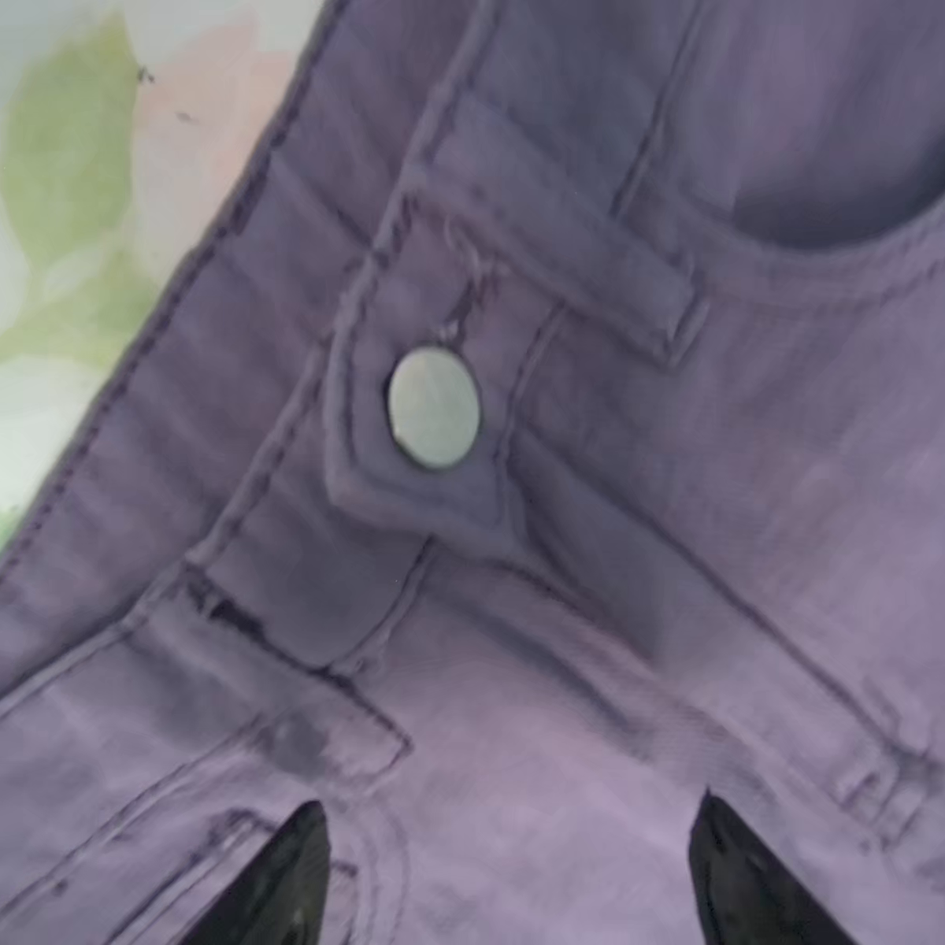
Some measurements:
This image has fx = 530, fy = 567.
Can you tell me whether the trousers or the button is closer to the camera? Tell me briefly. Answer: Should be the button.
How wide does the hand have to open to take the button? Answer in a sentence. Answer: It's about 1.8 centimetres across.
